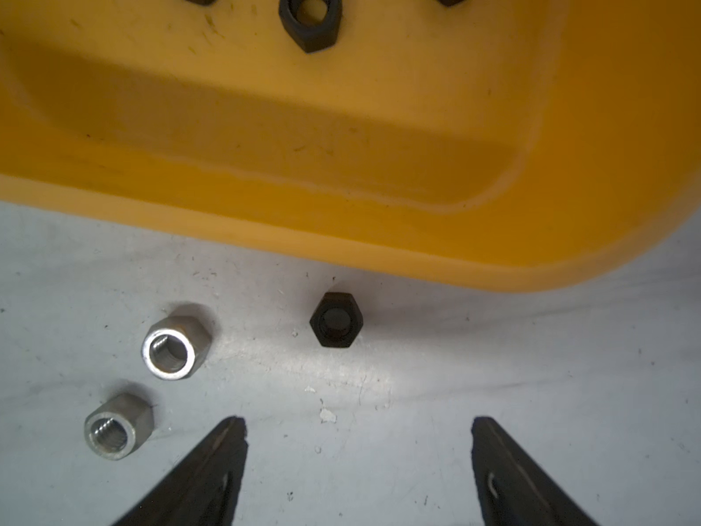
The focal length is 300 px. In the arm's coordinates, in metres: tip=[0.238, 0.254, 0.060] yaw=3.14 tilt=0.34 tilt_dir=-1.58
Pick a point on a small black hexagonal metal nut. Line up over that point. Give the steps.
Small black hexagonal metal nut: pixel (336, 322)
Where the gripper would land: (361, 365)
Error right in the picture ≈ -0.011 m
Error up in the picture ≈ 0.021 m
Picture right, in the arm's axes = (cos(yaw), sin(yaw)) = (cos(3.14), sin(3.14)) = (-1.000, 0.002)
Picture up, in the arm's axes = (-sin(yaw), cos(yaw)) = (-0.002, -1.000)
Move = error right * picture right + error up * picture up = -0.011 * (-1.000, 0.002) + 0.021 * (-0.002, -1.000) = (0.011, -0.021) m
Target = tip + move = (0.238, 0.254) + (0.011, -0.021) = (0.249, 0.233) m
Length of the move = sqrt(0.011^2 + (-0.021)^2) = 0.024 m
Lined up already (within 0.02 m)? 0.024 >= 0.02, so no
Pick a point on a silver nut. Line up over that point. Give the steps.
Silver nut: pixel (119, 424)
Where the gripper would land: (361, 365)
Error right in the picture ≈ -0.113 m
Error up in the picture ≈ -0.025 m
Picture right, in the arm's axes = (cos(yaw), sin(yaw)) = (cos(3.14), sin(3.14)) = (-1.000, 0.002)
Picture up, in the arm's axes = (-sin(yaw), cos(yaw)) = (-0.002, -1.000)
Move = error right * picture right + error up * picture up = -0.113 * (-1.000, 0.002) + (-0.025) * (-0.002, -1.000) = (0.113, 0.025) m
Target = tip + move = (0.238, 0.254) + (0.113, 0.025) = (0.351, 0.279) m
Length of the move = sqrt(0.113^2 + 0.025^2) = 0.116 m
Lined up already (within 0.02 m)? 0.116 >= 0.02, so no
